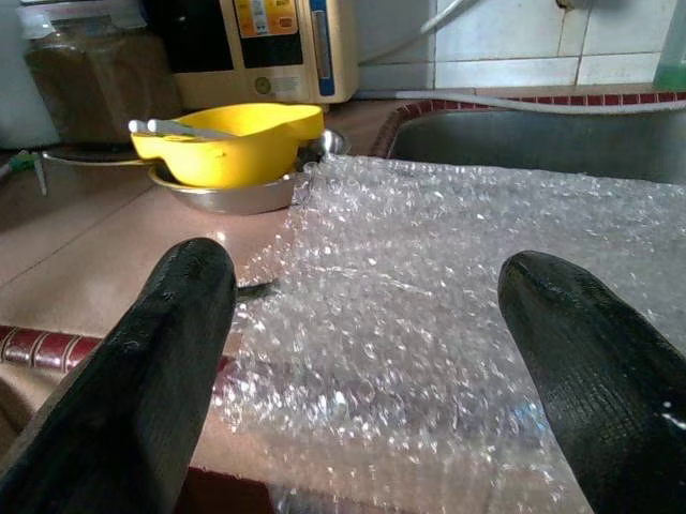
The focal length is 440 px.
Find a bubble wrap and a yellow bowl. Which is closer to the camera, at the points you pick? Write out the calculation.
Bubble wrap: pixel (379, 388), depth ~ 16.2 cm
Yellow bowl: pixel (261, 155), depth ~ 30.9 cm
Comparison: 16.2 < 30.9
Closer: bubble wrap
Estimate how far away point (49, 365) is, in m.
0.218
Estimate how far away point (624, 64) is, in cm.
55.9
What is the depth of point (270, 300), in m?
0.199
